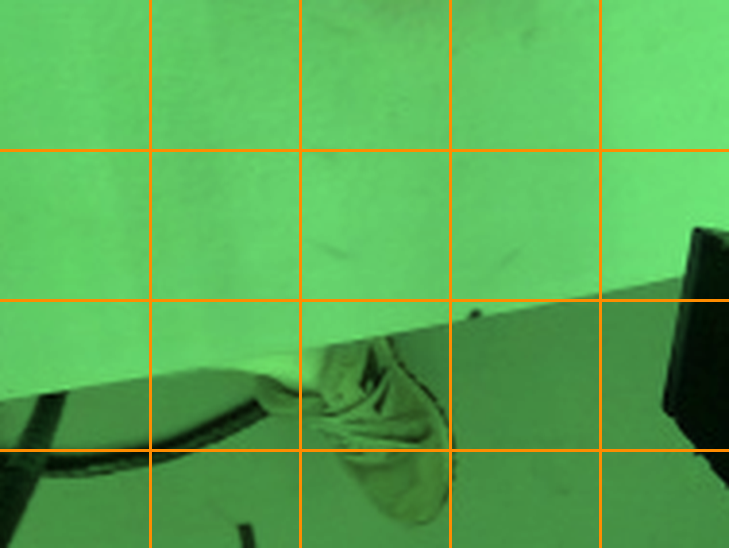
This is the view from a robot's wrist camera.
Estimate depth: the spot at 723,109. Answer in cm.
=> 21.2 cm
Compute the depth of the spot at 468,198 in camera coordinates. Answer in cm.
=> 20.5 cm
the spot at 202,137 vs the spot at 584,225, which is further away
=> the spot at 584,225
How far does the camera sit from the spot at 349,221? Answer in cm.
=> 20.0 cm
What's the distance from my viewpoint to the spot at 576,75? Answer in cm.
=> 20.1 cm
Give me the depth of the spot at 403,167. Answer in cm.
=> 19.8 cm
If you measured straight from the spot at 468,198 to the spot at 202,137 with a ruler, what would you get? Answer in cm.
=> 6.5 cm
